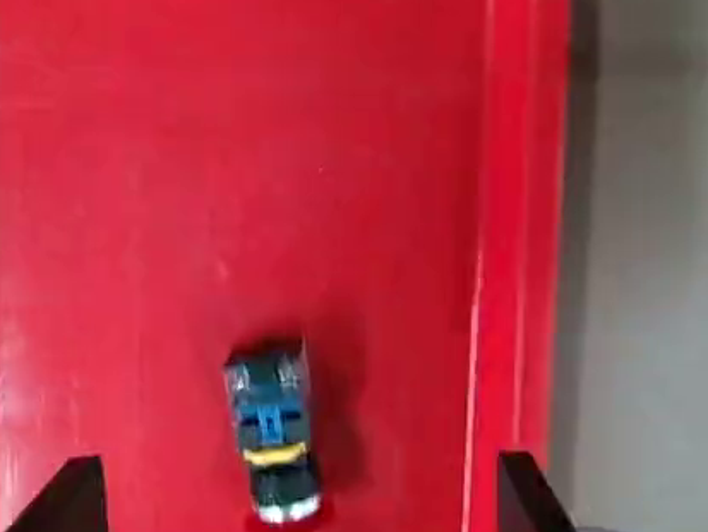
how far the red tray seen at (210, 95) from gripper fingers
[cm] around 17 cm
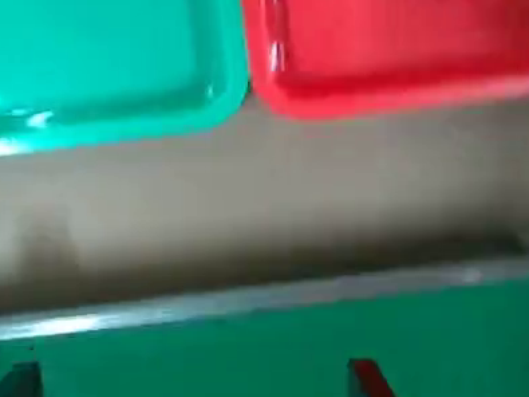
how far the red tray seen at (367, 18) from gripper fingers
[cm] around 27 cm
